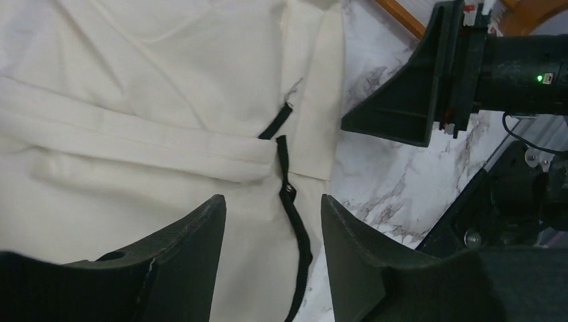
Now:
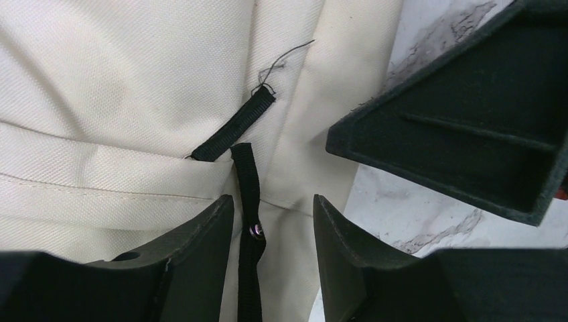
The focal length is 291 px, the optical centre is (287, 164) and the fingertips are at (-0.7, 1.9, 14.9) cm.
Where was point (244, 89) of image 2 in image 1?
[278, 105]
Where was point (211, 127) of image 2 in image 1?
[266, 123]
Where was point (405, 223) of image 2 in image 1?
[362, 191]
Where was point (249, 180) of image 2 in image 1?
[281, 155]
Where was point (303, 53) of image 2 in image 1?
[304, 84]
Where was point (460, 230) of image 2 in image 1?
[394, 194]
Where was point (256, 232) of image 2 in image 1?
[289, 189]
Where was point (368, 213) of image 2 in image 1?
[340, 187]
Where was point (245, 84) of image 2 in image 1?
[278, 102]
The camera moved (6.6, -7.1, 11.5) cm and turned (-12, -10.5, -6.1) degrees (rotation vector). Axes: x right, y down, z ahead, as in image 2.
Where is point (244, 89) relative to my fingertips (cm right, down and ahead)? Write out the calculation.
Same point in image 1: (278, 105)
Lens distortion: small
Corrected for the turn = (278, 105) rotated by (12, 10.5, 6.1) degrees = (343, 39)
Shift in x = 343 - 244 = 99 px
Pixels from centre = 343 - 287 = 56 px
Depth = (focal length * move right - pixels from centre * move ahead) / shift = (291 * 6.6 - 56 * 11.5) / 99 = (1920.6 - 644) / 99 = 1276.6 / 99 = 12.9 cm
Right of the camera = (x - centre x) * depth / focal length = (244 - 287) * 12.9 / 291 = -1.9 cm
Down from the camera = (y - centre y) * depth / focal length = (89 - 164) * 12.9 / 291 = -3.3 cm
From the fingertips = (right, down, depth) - fingertips = (-1.9, -3.3, 12.9) - (-0.7, 1.9, 14.9) = (-1.2, -5.2, -2.0) cm
Between the fingers? no
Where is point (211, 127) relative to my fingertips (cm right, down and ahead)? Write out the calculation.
Same point in image 1: (266, 123)
Lens distortion: small
Corrected for the turn = (266, 123) rotated by (12, 10.5, 6.1) degrees = (328, 58)
Shift in x = 328 - 211 = 117 px
Pixels from centre = 328 - 287 = 41 px
Depth = (focal length * move right - pixels from centre * move ahead) / shift = (291 * 6.6 - 41 * 11.5) / 117 = (1920.6 - 471.5) / 117 = 1449.1 / 117 = 12.4 cm
Right of the camera = (x - centre x) * depth / focal length = (211 - 287) * 12.4 / 291 = -3.2 cm
Down from the camera = (y - centre y) * depth / focal length = (127 - 164) * 12.4 / 291 = -1.6 cm
From the fingertips = (right, down, depth) - fingertips = (-3.2, -1.6, 12.4) - (-0.7, 1.9, 14.9) = (-2.5, -3.5, -2.5) cm
Between the fingers? no
